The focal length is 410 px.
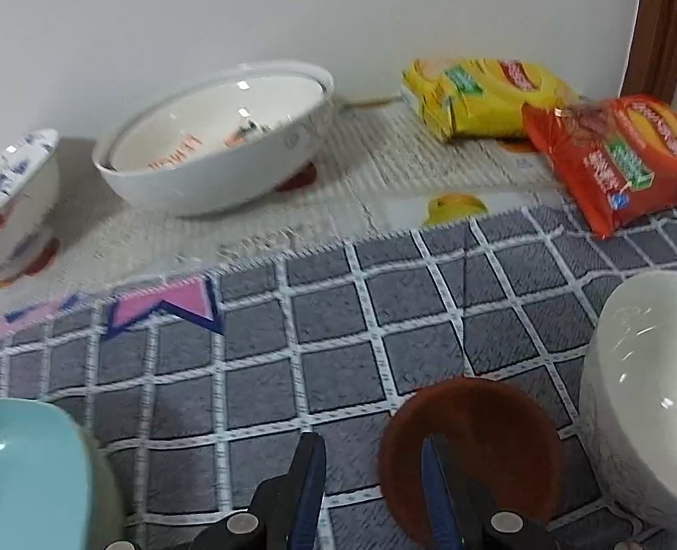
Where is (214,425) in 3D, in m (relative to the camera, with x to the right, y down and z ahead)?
(-0.061, 0.070, 0.184)

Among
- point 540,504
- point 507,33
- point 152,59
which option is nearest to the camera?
point 540,504

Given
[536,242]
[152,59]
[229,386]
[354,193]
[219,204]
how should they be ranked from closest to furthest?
[229,386] < [536,242] < [219,204] < [354,193] < [152,59]

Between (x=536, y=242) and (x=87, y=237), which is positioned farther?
(x=87, y=237)

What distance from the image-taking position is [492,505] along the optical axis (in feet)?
0.244

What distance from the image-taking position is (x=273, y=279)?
9.43 inches

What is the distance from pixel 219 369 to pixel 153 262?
0.354 feet

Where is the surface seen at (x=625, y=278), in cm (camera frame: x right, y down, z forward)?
(17.7, -0.5, 21.3)

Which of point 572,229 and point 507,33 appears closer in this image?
point 572,229

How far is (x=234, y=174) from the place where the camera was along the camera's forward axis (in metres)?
0.250

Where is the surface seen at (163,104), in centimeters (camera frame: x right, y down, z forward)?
(-16.8, -16.8, 34.8)

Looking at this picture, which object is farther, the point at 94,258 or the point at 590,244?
the point at 94,258

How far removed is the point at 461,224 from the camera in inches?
9.95

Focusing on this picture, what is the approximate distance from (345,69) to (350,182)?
0.172 m

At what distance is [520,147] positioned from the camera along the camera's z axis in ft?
1.101

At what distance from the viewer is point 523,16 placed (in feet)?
1.232

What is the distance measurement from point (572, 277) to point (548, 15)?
0.370 m

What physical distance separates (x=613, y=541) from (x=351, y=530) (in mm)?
116

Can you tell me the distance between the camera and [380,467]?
135 millimetres

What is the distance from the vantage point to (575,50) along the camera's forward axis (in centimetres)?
40.8

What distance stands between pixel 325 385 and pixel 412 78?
308 millimetres

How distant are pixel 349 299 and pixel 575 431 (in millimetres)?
137

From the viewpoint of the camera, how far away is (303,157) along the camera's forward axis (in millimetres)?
276
